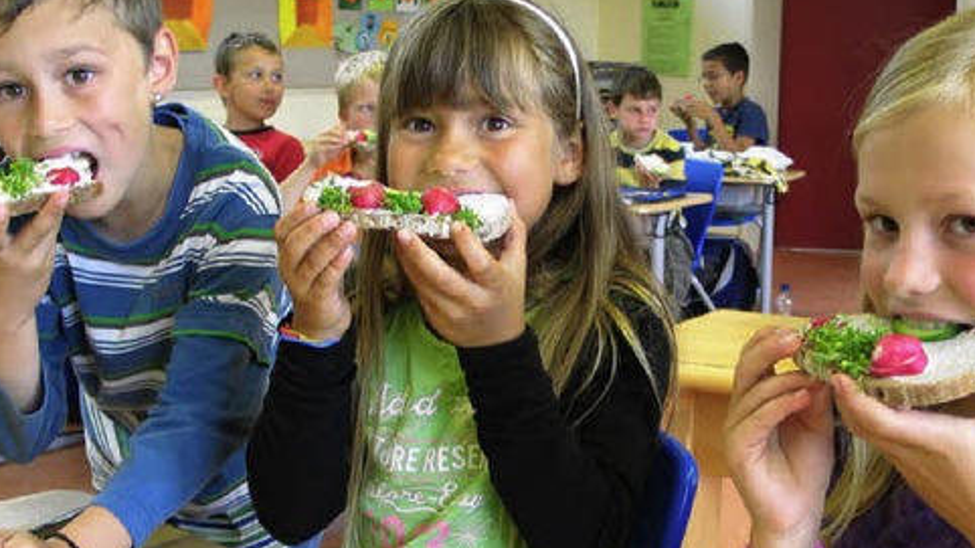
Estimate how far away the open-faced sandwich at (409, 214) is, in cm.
133.8
